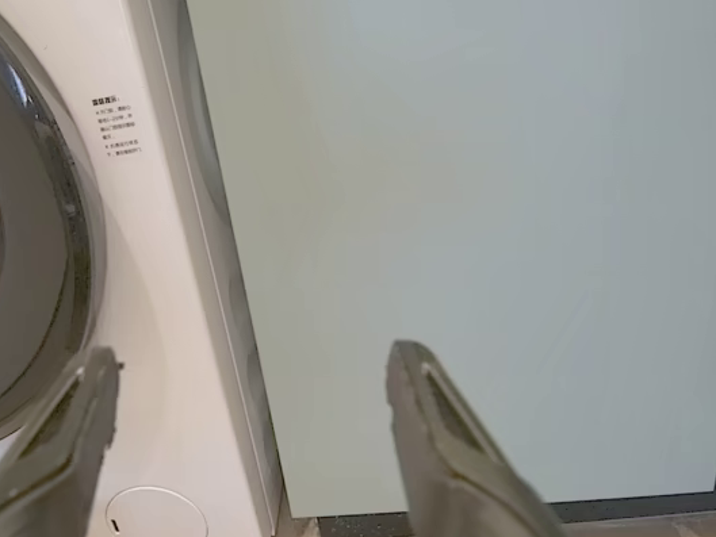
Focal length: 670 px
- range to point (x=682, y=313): 23.9 inches
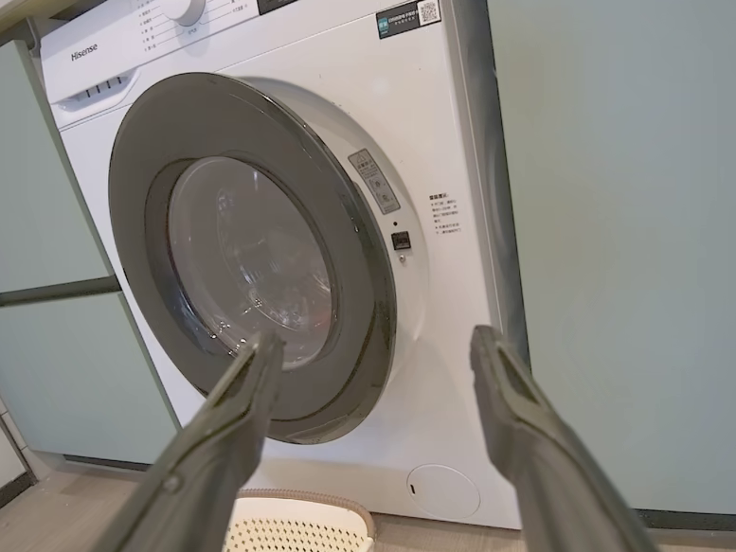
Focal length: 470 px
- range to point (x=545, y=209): 19.5 inches
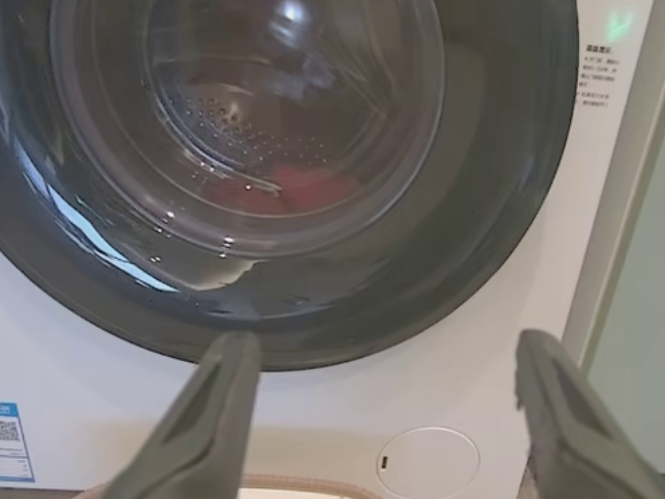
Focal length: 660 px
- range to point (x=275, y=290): 22.7 inches
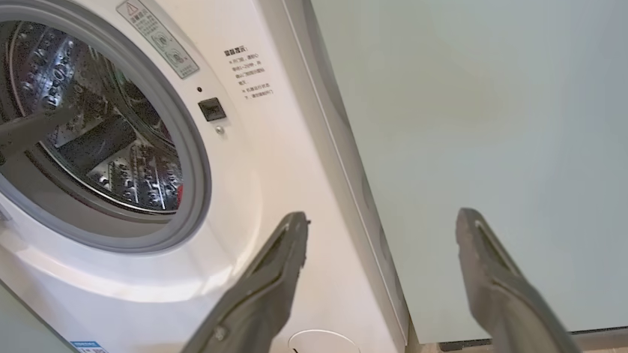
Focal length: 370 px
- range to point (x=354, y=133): 14.0 inches
